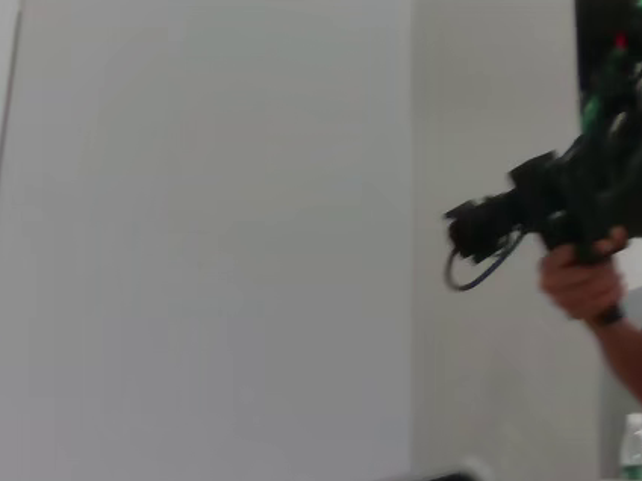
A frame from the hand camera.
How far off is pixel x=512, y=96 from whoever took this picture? Estimated at 206.9 centimetres.
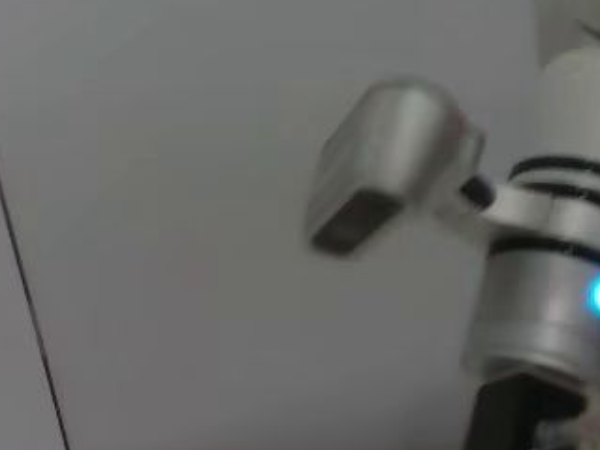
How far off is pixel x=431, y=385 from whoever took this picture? Estimated at 86.8 centimetres.
